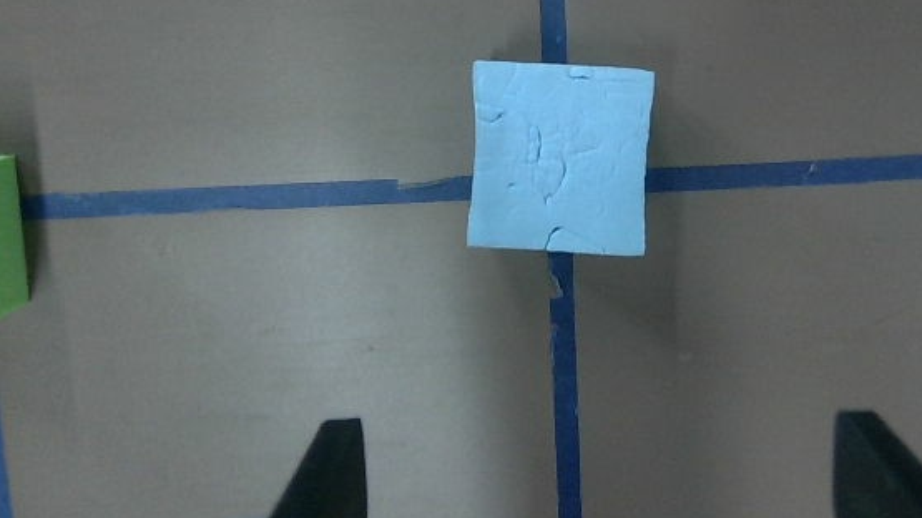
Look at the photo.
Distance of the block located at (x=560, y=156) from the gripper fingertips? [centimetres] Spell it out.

Ten centimetres.

